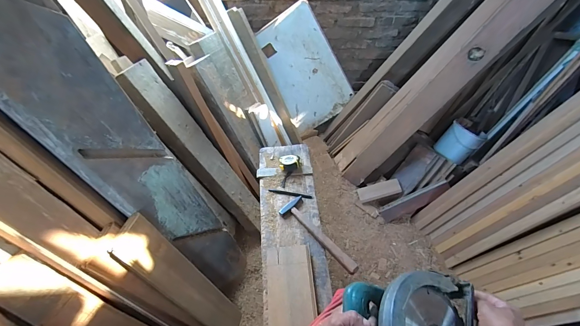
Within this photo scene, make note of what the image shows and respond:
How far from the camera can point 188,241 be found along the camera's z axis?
950 mm

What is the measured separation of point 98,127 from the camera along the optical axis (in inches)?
25.21

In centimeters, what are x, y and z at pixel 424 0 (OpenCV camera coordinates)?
(68.2, -82.5, 138.8)

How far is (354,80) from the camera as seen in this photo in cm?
169.2

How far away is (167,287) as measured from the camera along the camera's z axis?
31.90 inches

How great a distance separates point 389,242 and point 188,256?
3.286 ft

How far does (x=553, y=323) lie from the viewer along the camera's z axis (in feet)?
3.31

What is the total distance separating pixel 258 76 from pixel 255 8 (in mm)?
334

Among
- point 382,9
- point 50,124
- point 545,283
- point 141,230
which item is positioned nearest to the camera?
point 50,124

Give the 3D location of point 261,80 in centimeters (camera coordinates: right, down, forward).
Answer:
(-14.5, -41.9, 139.4)

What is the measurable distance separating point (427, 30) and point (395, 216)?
36.52 inches

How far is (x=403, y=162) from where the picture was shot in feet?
4.98

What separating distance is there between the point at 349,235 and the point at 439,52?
3.217 ft

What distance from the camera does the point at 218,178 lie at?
112.3cm

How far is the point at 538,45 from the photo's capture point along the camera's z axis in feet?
4.06

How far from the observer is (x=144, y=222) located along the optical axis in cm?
73.7

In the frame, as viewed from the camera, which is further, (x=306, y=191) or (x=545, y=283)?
(x=545, y=283)

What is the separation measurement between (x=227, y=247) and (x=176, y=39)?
0.95m

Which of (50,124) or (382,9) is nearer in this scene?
(50,124)

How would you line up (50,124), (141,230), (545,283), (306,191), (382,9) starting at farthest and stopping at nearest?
1. (382,9)
2. (545,283)
3. (306,191)
4. (141,230)
5. (50,124)

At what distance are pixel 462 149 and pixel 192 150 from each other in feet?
4.22

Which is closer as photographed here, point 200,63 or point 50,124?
point 50,124

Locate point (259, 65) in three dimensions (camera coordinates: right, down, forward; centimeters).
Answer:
(-15.1, -48.5, 136.9)
